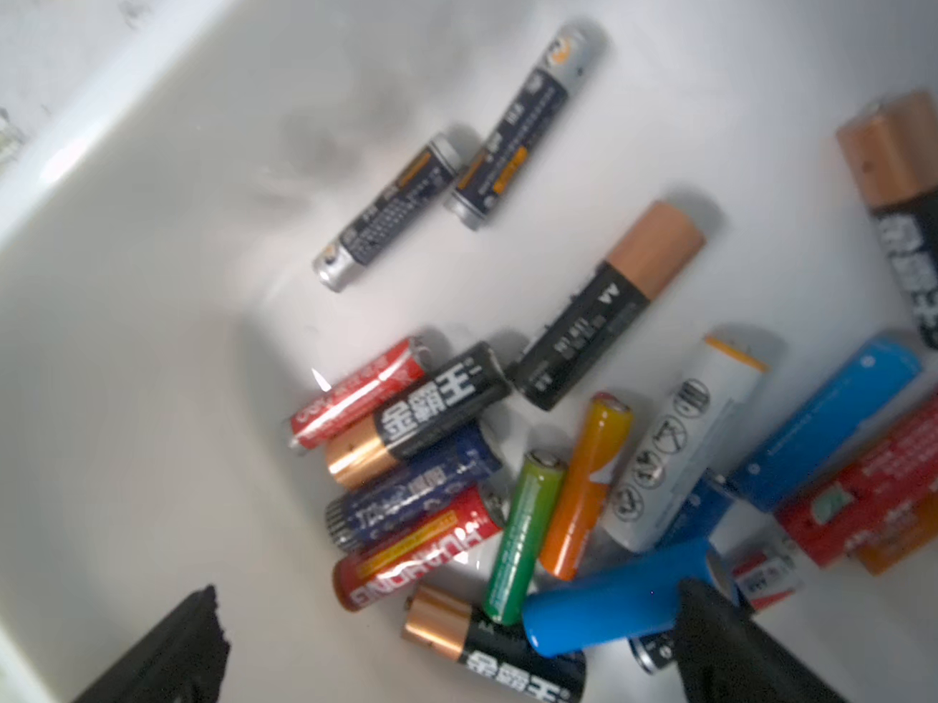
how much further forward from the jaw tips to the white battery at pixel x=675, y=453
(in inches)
1.2 inches more.
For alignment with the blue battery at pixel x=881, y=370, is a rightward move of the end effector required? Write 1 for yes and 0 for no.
1
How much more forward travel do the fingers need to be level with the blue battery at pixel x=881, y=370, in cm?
Roughly 2.9 centimetres ahead of the tips.
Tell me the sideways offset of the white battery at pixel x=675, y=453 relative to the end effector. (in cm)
5.8 centimetres to the right, approximately.
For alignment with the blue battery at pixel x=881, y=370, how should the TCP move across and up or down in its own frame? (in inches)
You'd move 3.8 inches to the right and 1.3 inches up.
